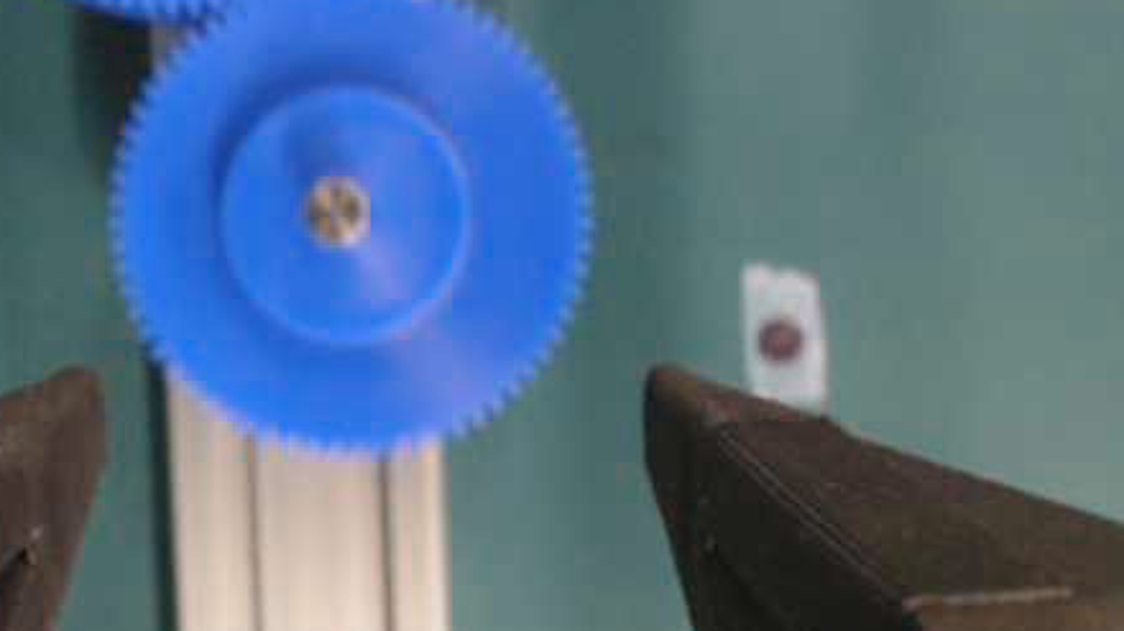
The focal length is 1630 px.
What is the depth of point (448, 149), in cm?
33.1
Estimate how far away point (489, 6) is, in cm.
39.2
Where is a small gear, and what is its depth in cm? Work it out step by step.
Location: (353, 210)
Opposite edges: (121, 161), (584, 270)
Size in pixels = sqrt((584 - 121)^2 + (270 - 161)^2) = 476 px
Real size ≈ 10.0 cm
Distance = focal length * real size / size in pixels = 1630 * 10.0 / 476 = 34.2 cm
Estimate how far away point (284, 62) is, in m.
0.34
